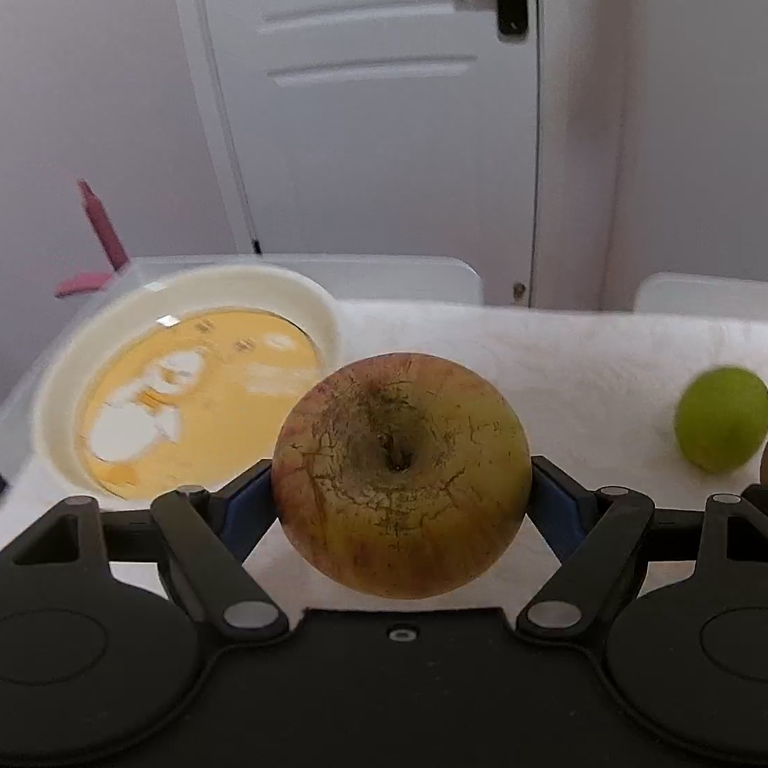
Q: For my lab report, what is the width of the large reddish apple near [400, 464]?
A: 0.066 m.
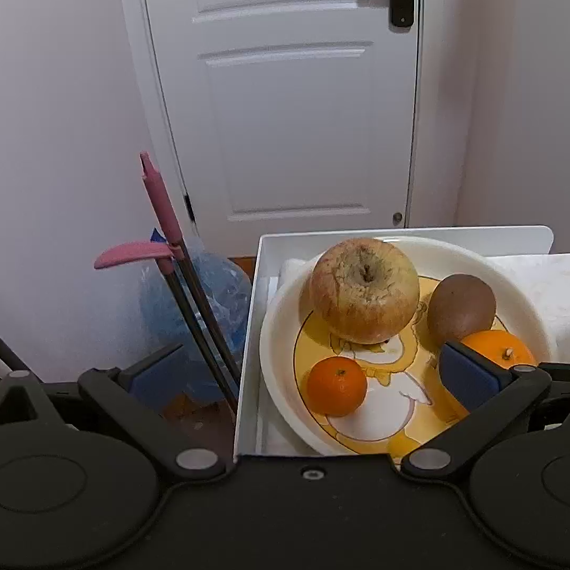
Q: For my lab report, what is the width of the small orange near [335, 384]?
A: 0.036 m.
